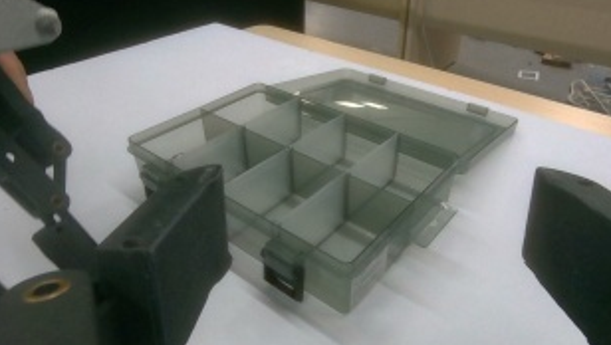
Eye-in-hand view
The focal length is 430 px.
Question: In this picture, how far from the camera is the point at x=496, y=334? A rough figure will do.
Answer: 22 centimetres

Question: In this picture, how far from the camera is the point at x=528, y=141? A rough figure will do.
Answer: 37 centimetres

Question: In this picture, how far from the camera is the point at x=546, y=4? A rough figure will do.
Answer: 142 centimetres

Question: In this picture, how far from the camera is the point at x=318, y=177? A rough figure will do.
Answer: 29 centimetres

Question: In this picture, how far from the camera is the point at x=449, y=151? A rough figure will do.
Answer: 29 centimetres

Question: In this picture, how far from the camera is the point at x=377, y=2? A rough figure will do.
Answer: 180 centimetres

